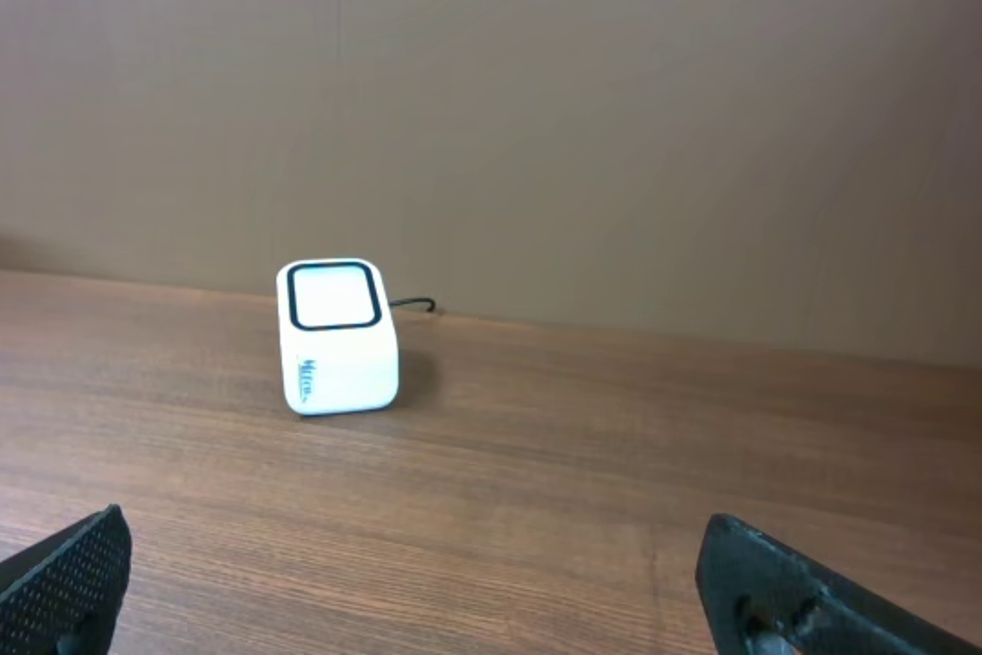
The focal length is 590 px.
**Robot self-check: advance 80 centimeters in gripper direction; still short of the white barcode scanner located at (x=337, y=330)?
A: Yes B: No**
B: No

**is the white barcode scanner located at (x=337, y=330) more right than the gripper fingers
A: Yes B: No**
B: No

